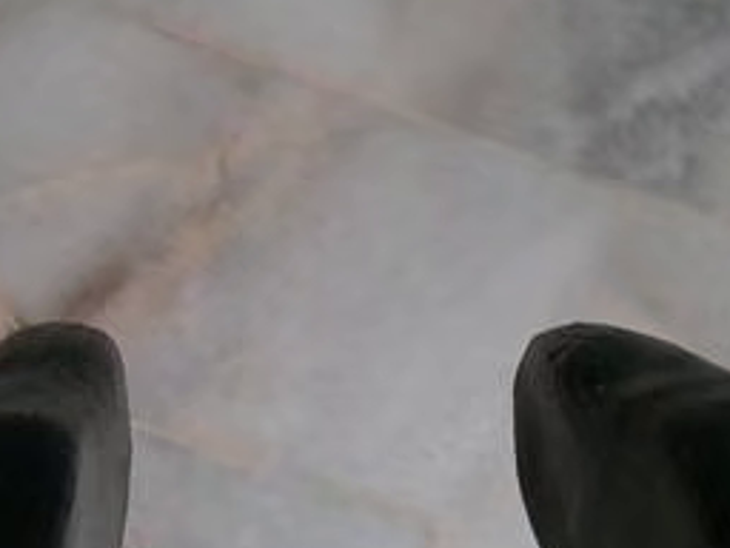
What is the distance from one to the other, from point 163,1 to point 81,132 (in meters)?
0.10

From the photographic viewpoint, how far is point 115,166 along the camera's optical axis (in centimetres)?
70.5

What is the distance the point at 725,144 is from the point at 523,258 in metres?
0.14

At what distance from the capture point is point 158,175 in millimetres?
706

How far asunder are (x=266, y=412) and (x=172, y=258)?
0.11 meters

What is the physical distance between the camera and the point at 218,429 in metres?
0.67

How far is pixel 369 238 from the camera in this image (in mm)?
709

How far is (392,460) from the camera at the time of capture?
26.53 inches

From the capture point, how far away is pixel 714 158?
2.442 ft

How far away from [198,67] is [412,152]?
146 mm

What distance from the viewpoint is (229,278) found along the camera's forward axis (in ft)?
2.27

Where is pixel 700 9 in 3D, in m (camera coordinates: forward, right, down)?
(0.774, 0.205, -0.166)

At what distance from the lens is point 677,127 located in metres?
0.75

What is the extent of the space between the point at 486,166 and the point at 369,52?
0.10 m

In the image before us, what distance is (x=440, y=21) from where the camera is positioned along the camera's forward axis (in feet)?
2.48

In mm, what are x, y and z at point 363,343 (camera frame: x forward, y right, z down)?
(691, -4, 41)

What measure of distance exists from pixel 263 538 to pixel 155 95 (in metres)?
0.28

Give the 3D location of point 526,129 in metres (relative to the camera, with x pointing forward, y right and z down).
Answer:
(0.738, 0.095, -0.089)
